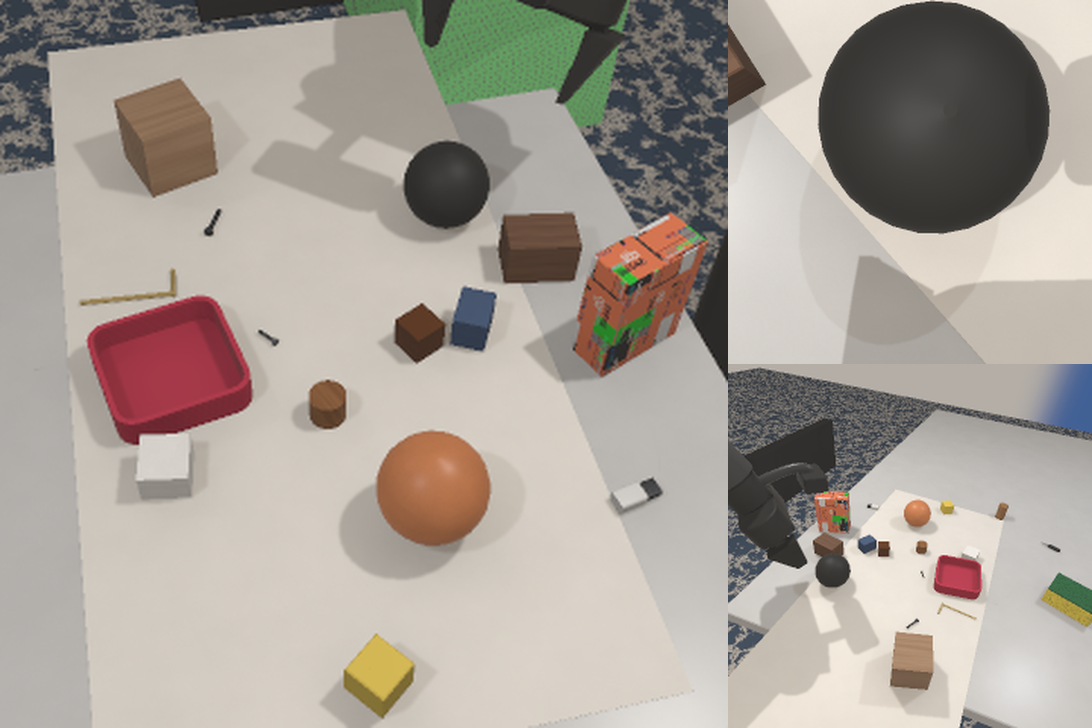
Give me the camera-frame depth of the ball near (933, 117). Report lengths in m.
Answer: 0.142
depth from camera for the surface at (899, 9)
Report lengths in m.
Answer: 0.160
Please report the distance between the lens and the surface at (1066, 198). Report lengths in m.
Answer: 0.213
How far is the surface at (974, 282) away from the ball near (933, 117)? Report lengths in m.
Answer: 0.088
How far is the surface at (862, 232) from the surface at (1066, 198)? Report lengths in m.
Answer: 0.074
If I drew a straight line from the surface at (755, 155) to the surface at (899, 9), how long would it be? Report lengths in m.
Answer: 0.076
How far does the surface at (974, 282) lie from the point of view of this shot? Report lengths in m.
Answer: 0.212
